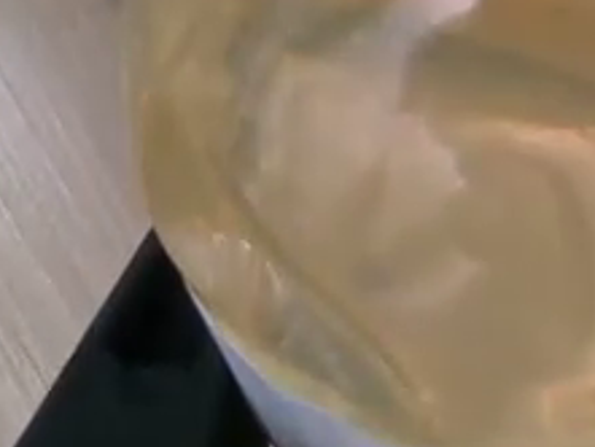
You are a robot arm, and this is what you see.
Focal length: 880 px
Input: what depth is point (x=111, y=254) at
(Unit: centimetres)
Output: 44.0 centimetres
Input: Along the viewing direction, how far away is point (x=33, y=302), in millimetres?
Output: 416 millimetres
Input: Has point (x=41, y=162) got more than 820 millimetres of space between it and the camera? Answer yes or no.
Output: no
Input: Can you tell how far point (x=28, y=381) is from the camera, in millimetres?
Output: 401 millimetres
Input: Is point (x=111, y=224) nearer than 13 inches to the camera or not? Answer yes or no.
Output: no
